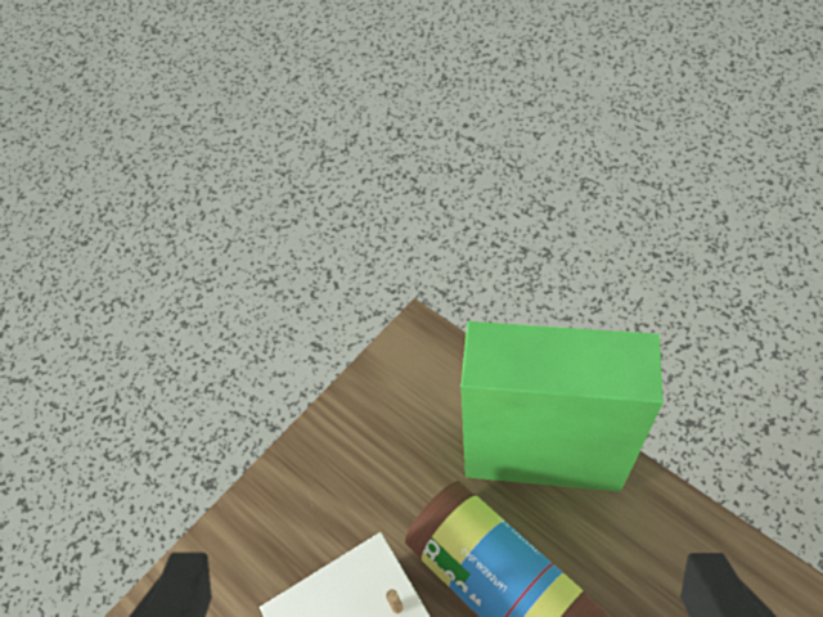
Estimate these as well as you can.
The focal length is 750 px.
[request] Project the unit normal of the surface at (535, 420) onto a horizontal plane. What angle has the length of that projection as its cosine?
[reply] roughly 0 deg
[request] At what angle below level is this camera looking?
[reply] roughly 58 deg
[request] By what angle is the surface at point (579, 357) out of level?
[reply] roughly 0 deg
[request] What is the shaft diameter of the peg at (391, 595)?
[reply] roughly 0.7 cm
